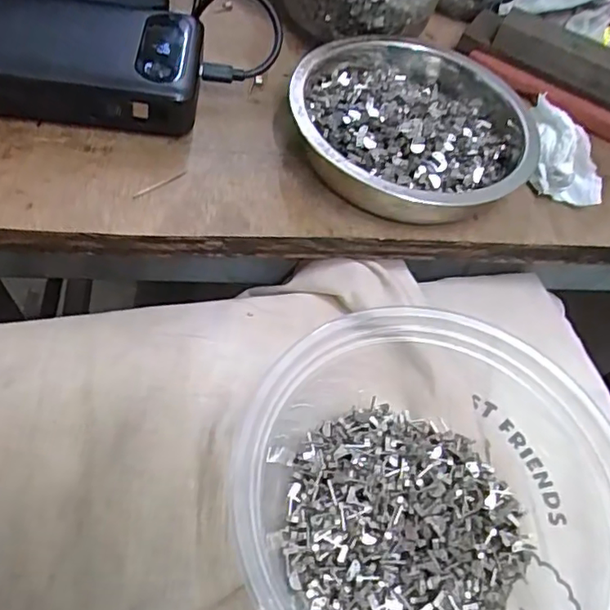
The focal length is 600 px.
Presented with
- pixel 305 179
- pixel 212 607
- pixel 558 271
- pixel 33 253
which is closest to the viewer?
pixel 212 607

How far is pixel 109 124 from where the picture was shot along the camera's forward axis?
28.6 cm

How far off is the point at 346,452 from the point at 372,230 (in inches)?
4.07

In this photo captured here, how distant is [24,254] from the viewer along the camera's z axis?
26.8 cm

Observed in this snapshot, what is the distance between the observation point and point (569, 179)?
29.6 cm

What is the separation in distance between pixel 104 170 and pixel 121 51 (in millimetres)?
58

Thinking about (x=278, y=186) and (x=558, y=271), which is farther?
(x=558, y=271)

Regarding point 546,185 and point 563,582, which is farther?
point 546,185

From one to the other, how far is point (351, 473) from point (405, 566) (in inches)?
1.49

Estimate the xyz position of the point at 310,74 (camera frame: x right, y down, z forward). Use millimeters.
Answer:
(3, -116, 302)

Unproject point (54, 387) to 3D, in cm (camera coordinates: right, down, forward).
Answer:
(-10.0, 3.3, 23.9)

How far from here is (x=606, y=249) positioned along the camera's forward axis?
0.996ft

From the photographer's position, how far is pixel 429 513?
0.224 meters

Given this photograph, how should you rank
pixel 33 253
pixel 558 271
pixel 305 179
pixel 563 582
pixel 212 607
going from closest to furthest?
pixel 212 607
pixel 563 582
pixel 33 253
pixel 305 179
pixel 558 271

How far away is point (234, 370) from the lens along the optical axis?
10.03 inches

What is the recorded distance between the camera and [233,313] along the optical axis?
27.9cm

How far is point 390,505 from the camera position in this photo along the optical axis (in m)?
0.224

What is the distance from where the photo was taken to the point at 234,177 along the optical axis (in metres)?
0.283

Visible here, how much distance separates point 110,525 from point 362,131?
0.194m

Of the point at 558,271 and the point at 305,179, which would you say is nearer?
the point at 305,179

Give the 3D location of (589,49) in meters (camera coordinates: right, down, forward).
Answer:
(0.165, -0.148, 0.346)

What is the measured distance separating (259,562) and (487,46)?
1.010 feet

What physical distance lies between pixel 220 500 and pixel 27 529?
0.217ft
